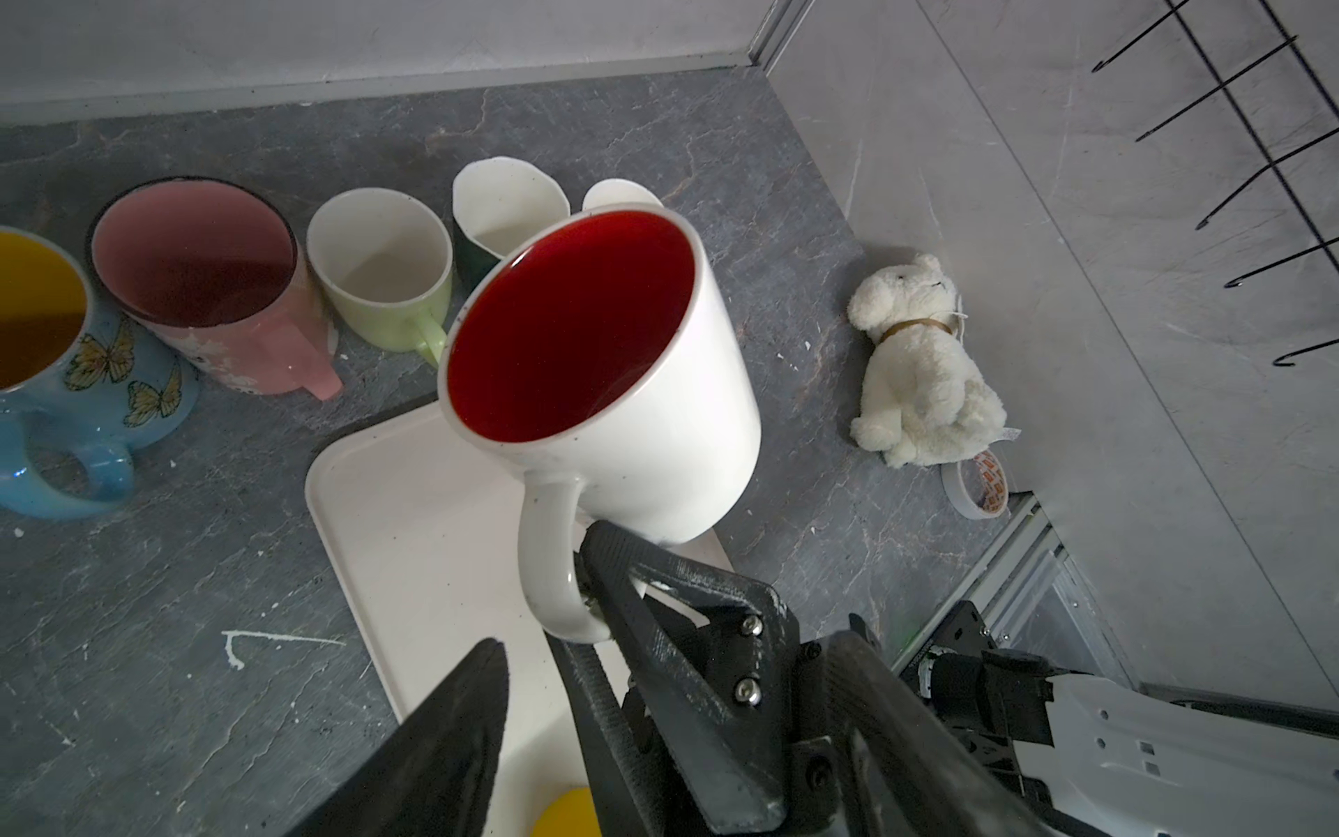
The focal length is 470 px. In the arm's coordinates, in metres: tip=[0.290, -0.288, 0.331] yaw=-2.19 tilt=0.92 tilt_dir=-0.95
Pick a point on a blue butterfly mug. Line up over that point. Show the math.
Blue butterfly mug: pixel (127, 385)
Spot straight below the gripper: (629, 653)
Gap right in the image ≈ -0.228 m
Gap up in the image ≈ 0.116 m
Image right, in the arm's axes = (cos(yaw), sin(yaw)) = (cos(-2.19), sin(-2.19)) = (-0.580, -0.814)
Image up, in the arm's axes = (-sin(yaw), cos(yaw)) = (0.814, -0.580)
Move = gap right × image right + gap up × image up = -0.228 × (-0.580, -0.814) + 0.116 × (0.814, -0.580) = (0.227, 0.118) m
New position = tip + move = (0.290, -0.288) + (0.227, 0.118) = (0.517, -0.170) m
Length of the move = √(0.227² + 0.118²) = 0.256 m
Lined up before the move (within 0.02 m)? 0.256 ≥ 0.02, so no
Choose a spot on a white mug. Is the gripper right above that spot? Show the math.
White mug: pixel (653, 463)
Spot straight below the gripper: (629, 653)
Gap right in the image ≈ 0.002 m
Gap up in the image ≈ 0.043 m
Image right, in the arm's axes = (cos(yaw), sin(yaw)) = (cos(-2.19), sin(-2.19)) = (-0.580, -0.814)
Image up, in the arm's axes = (-sin(yaw), cos(yaw)) = (0.814, -0.580)
Move = gap right × image right + gap up × image up = 0.002 × (-0.580, -0.814) + 0.043 × (0.814, -0.580) = (0.034, -0.027) m
New position = tip + move = (0.290, -0.288) + (0.034, -0.027) = (0.324, -0.315) m
Length of the move = √(0.034² + (-0.027)²) = 0.043 m
Lined up (within 0.02 m)? 0.043 ≥ 0.02, so no
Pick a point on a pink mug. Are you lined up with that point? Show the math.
Pink mug: pixel (197, 259)
Spot straight below the gripper: (629, 653)
Gap right in the image ≈ -0.218 m
Gap up in the image ≈ 0.196 m
Image right, in the arm's axes = (cos(yaw), sin(yaw)) = (cos(-2.19), sin(-2.19)) = (-0.580, -0.814)
Image up, in the arm's axes = (-sin(yaw), cos(yaw)) = (0.814, -0.580)
Move = gap right × image right + gap up × image up = -0.218 × (-0.580, -0.814) + 0.196 × (0.814, -0.580) = (0.286, 0.064) m
New position = tip + move = (0.290, -0.288) + (0.286, 0.064) = (0.576, -0.224) m
Length of the move = √(0.286² + 0.064²) = 0.293 m
Lined up (within 0.02 m)? 0.293 ≥ 0.02, so no
